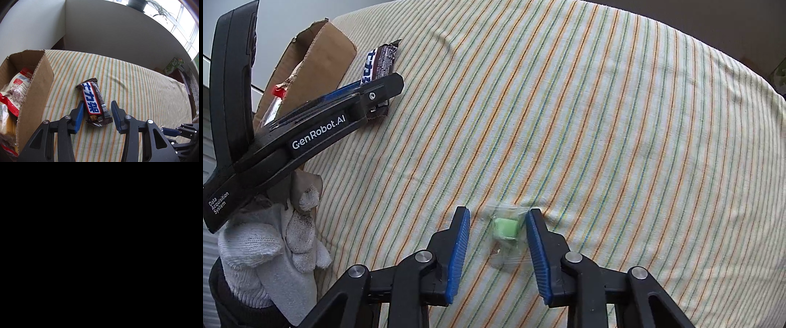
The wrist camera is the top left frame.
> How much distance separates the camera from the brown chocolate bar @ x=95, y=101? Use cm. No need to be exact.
~11 cm
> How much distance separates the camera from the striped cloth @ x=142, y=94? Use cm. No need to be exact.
~15 cm
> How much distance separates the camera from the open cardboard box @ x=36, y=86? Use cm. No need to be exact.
~8 cm
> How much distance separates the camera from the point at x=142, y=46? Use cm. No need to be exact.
~53 cm
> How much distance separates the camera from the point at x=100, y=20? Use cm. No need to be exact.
~41 cm
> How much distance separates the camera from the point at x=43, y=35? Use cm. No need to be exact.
~28 cm
